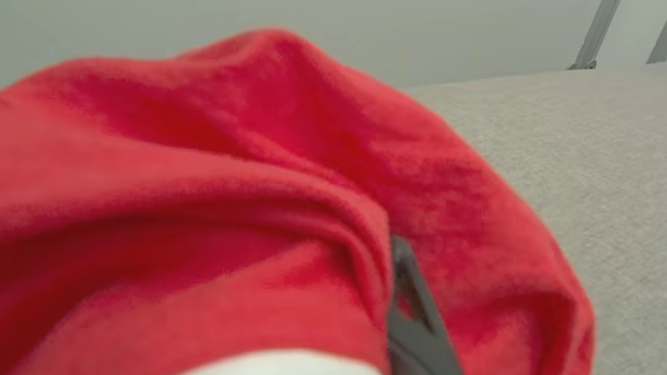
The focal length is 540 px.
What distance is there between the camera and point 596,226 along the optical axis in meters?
0.24

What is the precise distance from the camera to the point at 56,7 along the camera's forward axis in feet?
1.65

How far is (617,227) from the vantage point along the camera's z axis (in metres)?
0.24

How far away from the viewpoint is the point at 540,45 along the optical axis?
37.76 inches

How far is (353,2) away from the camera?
2.233ft

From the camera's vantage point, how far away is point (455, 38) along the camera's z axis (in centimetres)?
82.2

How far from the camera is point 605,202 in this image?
26.1 cm

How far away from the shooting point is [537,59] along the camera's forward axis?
97.6cm
